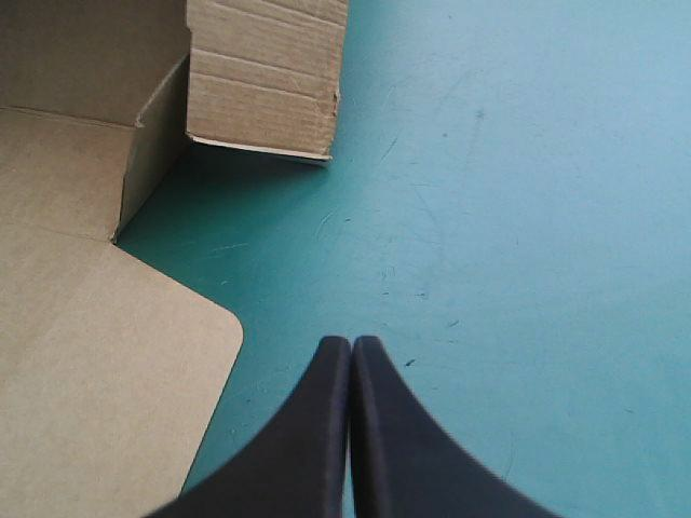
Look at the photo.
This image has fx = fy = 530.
For the lid at pixel <96, 367> and the spot at pixel <320, 400>, whose distance to the camera is larger?
[A] the spot at pixel <320, 400> [B] the lid at pixel <96, 367>

[B] the lid at pixel <96, 367>

Is the spot at pixel <674, 416> or the spot at pixel <593, 109> the nearer one?
[A] the spot at pixel <674, 416> [B] the spot at pixel <593, 109>

[A] the spot at pixel <674, 416>

What's the distance between the spot at pixel <130, 359> and the lid at pixel <96, 367>, in centimeters?

1.6 centimetres

please estimate depth for the spot at pixel <478, 377>
[A] 57.1 centimetres [B] 26.2 centimetres [C] 124.8 centimetres

[B] 26.2 centimetres

